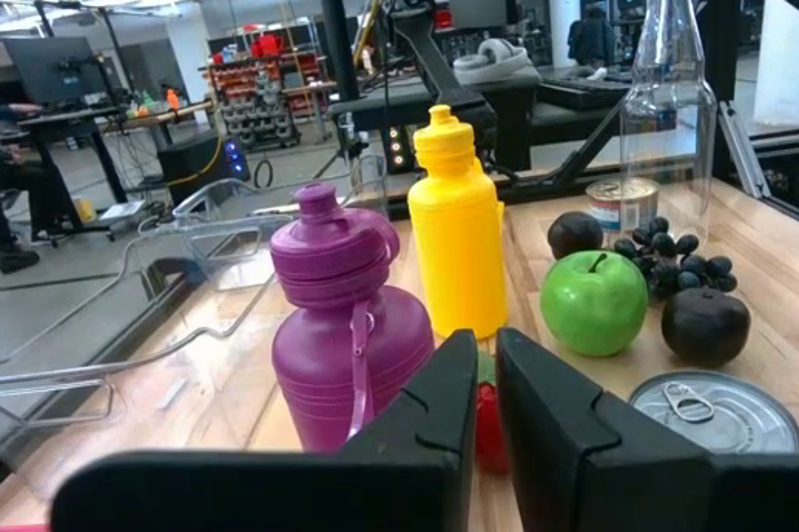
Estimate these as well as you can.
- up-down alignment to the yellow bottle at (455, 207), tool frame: down: 38 millimeters
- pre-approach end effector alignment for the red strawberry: right: 17 millimeters, down: 138 millimeters
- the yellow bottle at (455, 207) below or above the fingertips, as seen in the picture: above
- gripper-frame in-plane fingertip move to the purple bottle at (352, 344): left: 45 millimeters, down: 43 millimeters
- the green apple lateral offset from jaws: right: 99 millimeters
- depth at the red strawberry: 285 millimeters
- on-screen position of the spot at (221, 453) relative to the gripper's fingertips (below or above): below
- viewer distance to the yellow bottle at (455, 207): 381 millimeters
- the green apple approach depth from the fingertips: 235 millimeters
